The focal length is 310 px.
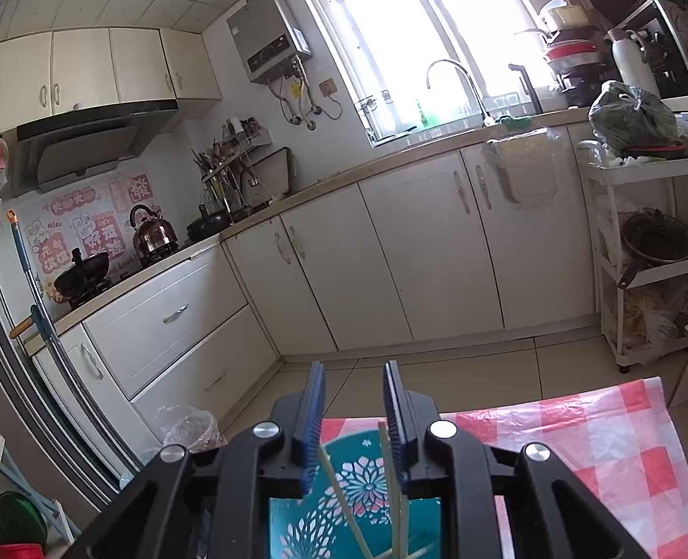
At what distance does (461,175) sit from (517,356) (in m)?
0.662

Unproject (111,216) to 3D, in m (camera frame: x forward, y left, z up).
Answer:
(1.349, 1.305, 0.372)

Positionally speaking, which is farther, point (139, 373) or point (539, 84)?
point (539, 84)

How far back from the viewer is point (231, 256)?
1419 mm

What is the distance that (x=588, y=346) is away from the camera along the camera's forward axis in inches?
32.11

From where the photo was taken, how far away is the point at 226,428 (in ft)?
3.946

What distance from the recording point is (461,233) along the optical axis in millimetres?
961

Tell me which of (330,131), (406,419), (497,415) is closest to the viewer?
(406,419)

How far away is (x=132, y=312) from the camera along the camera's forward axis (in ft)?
3.119

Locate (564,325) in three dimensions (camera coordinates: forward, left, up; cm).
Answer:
(91.6, -80.7, -15.7)

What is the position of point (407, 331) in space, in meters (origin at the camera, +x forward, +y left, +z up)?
(1.210, -0.254, -0.207)

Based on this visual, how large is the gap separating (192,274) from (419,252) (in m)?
0.937

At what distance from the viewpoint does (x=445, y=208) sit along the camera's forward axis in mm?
951

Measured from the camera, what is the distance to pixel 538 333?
3.215ft

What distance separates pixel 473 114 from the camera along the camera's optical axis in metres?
1.222

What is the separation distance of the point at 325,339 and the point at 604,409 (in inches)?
48.75

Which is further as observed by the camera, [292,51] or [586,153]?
[292,51]

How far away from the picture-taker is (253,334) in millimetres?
1459

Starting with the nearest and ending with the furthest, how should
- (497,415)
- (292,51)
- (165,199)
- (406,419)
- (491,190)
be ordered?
1. (406,419)
2. (497,415)
3. (491,190)
4. (292,51)
5. (165,199)

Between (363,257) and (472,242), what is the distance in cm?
39.9

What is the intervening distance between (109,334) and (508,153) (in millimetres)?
1372

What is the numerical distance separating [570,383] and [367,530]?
86.5cm

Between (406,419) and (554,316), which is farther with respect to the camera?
(554,316)
